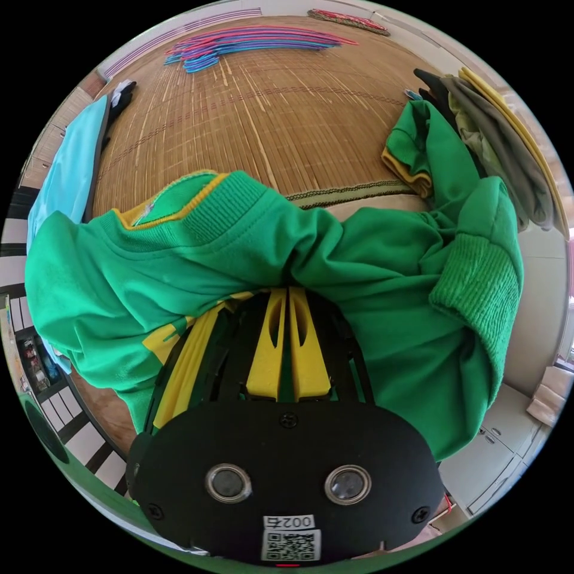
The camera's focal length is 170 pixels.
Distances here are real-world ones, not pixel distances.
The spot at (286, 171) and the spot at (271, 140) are 56 mm apart.
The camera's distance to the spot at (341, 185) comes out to 165 mm.
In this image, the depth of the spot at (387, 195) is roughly 169 mm.
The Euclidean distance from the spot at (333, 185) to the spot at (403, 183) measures 109 mm.
